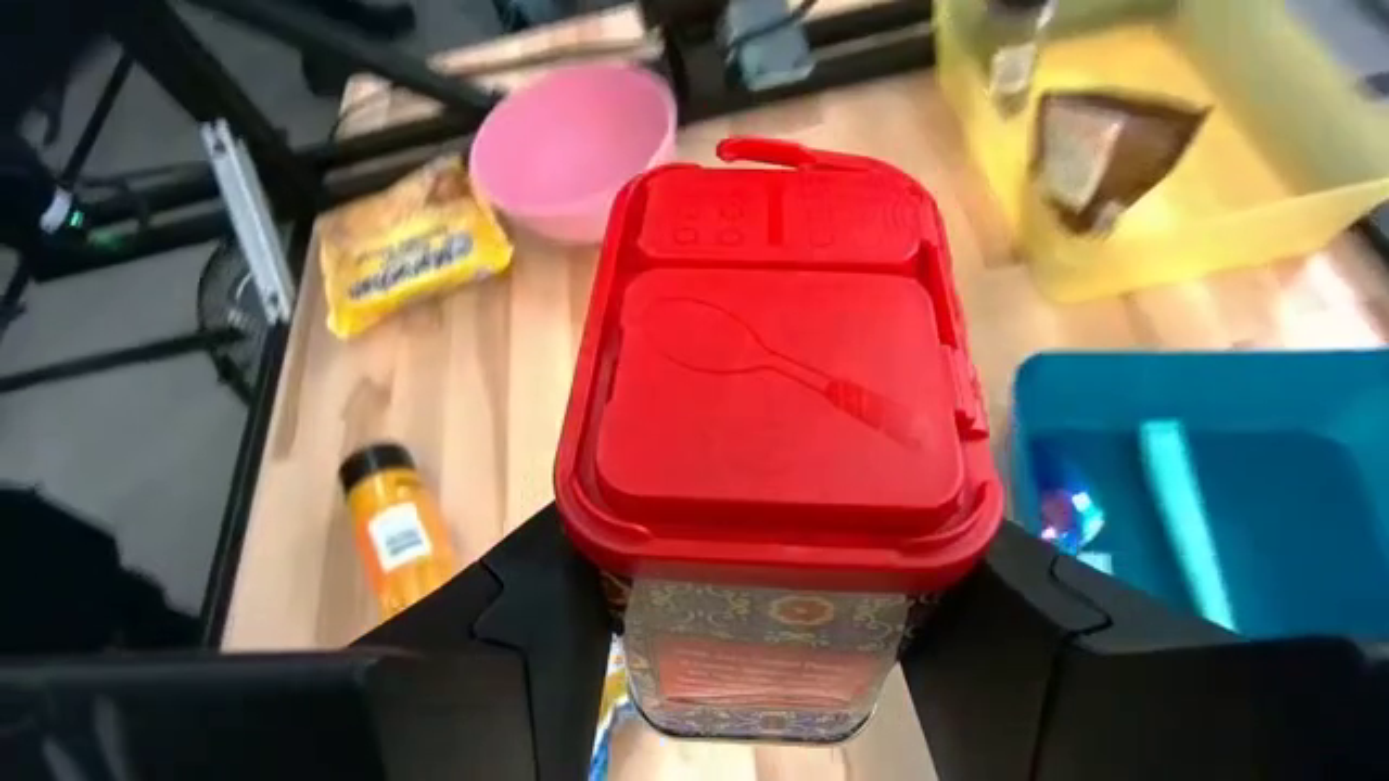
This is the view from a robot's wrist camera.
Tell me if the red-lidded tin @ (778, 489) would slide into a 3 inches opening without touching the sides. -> yes
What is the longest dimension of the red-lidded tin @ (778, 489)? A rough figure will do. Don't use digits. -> four inches
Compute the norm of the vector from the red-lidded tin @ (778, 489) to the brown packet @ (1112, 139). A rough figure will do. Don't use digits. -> sixteen inches
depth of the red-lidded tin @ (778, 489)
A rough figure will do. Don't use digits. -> three inches
